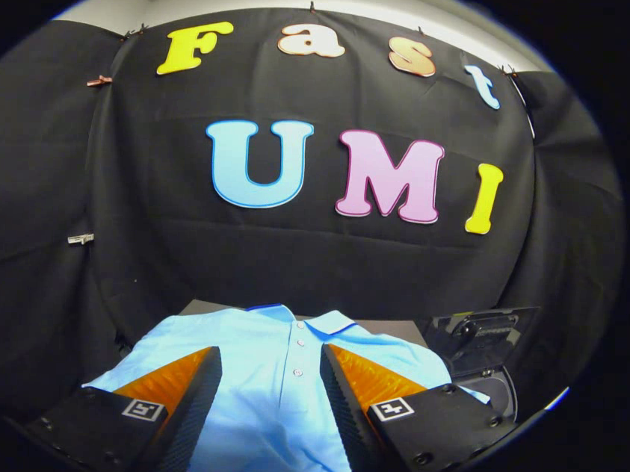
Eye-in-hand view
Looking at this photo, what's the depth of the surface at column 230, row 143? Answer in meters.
0.667
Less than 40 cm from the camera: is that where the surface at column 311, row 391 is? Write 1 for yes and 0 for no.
1
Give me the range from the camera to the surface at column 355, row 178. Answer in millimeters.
735
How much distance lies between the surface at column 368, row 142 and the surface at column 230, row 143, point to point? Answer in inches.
16.7
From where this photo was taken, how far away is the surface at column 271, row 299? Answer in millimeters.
817
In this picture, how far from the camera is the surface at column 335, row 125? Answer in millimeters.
688
